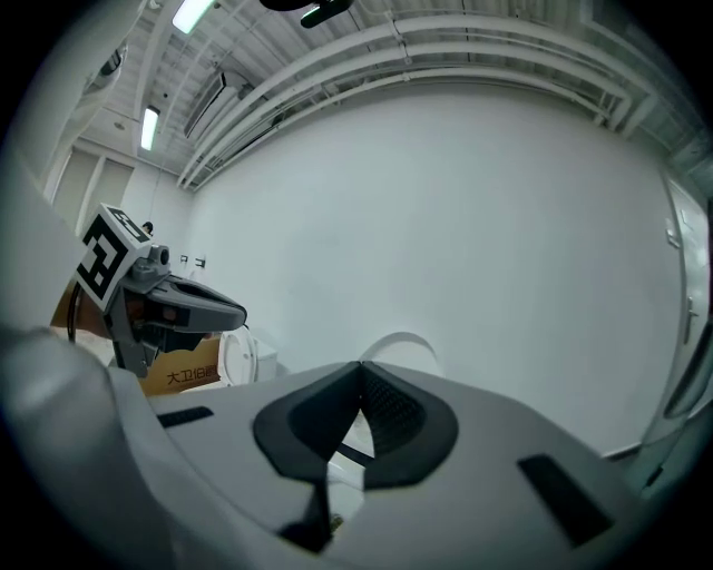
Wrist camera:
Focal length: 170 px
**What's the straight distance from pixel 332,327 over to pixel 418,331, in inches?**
Around 15.6 inches.

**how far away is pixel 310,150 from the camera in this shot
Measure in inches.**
Pixel 310,150 sits about 40.8 inches away.

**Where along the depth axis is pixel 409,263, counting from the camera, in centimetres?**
67.7 centimetres, roughly.

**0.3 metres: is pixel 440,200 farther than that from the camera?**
yes

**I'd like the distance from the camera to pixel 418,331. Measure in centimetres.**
I'd say 63.1 centimetres.

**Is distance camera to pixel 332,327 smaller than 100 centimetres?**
yes

